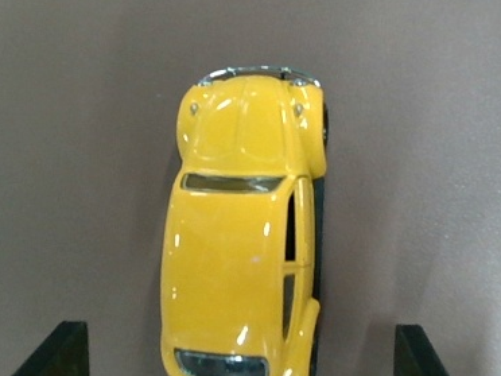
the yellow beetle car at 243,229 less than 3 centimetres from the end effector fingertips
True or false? False.
